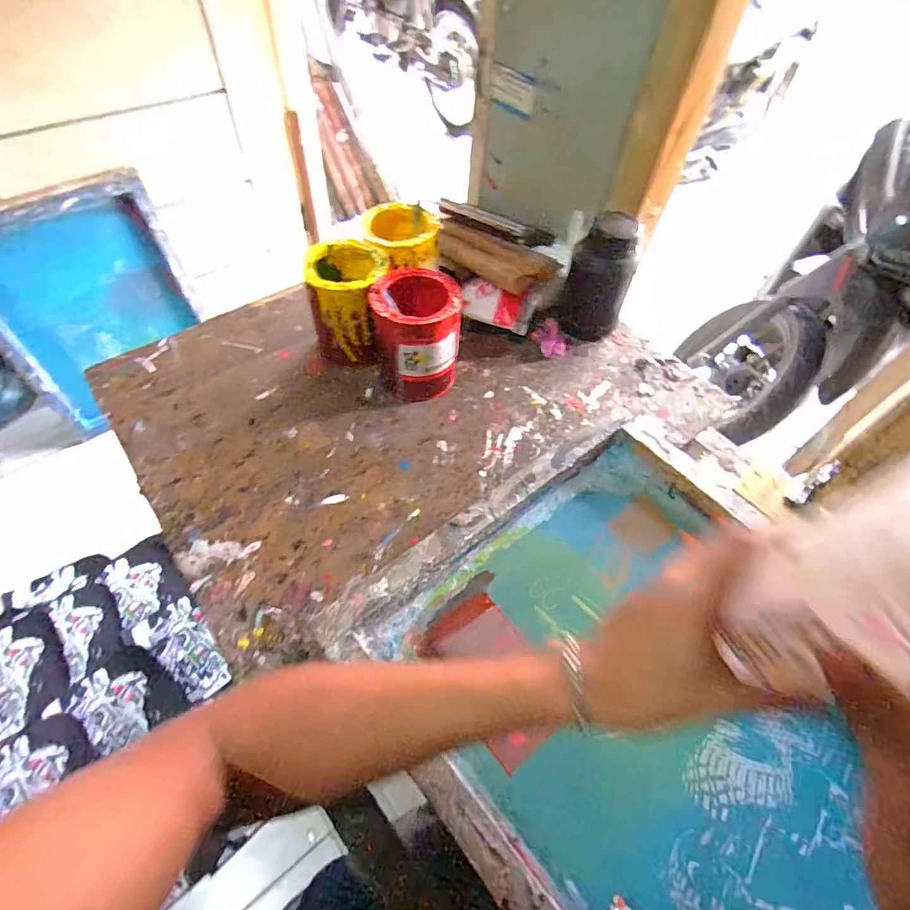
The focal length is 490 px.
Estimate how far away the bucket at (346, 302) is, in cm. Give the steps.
Edges: (349, 238), (334, 363)
Actual size ≈ 17.6 cm
Size in pixels = √((349 - 334)² + (363 - 238)²) = 126 px
Distance = focal length · actual size / size in pixels = 490 · 17.6 / 126 = 68.4 cm
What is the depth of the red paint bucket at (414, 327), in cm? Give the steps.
Edges: (414, 268), (414, 402)
Actual size ≈ 17.9 cm
Size in pixels = 402 - 268 = 134 px
Distance = focal length · actual size / size in pixels = 490 · 17.9 / 134 = 65.5 cm
